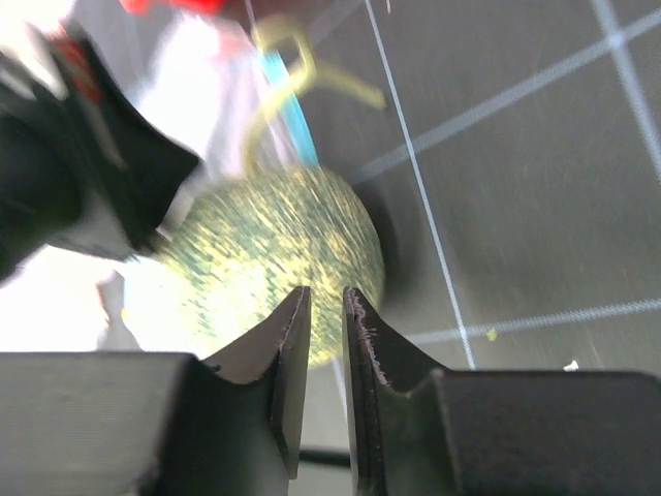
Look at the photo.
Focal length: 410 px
- Euclidean point (199, 326)–the melon at (269, 248): 51 mm
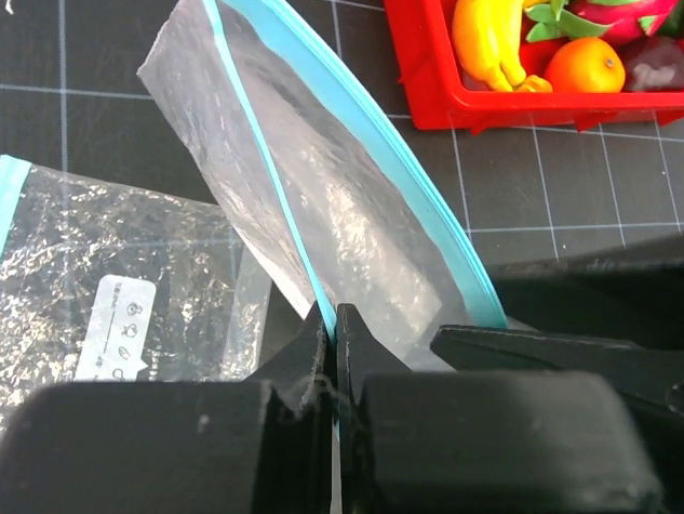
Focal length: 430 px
- Euclidean point (391, 482)–point (55, 166): 320 mm
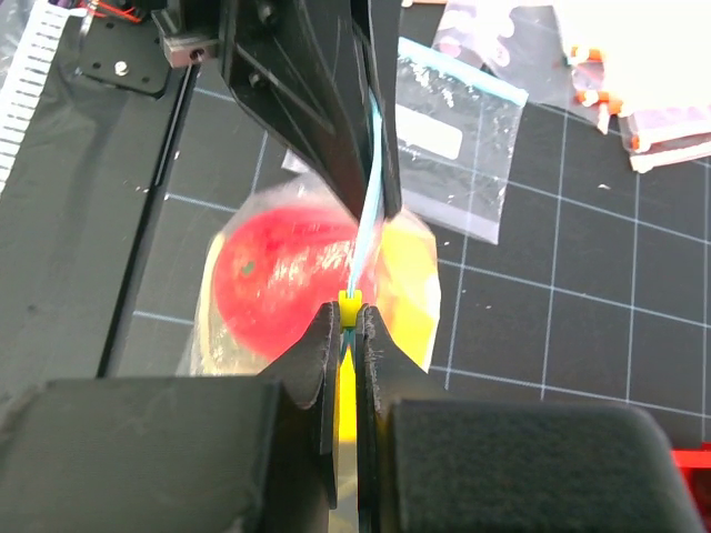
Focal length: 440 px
- Euclidean the teal zipper at (372, 189)–point (104, 282): 294 mm
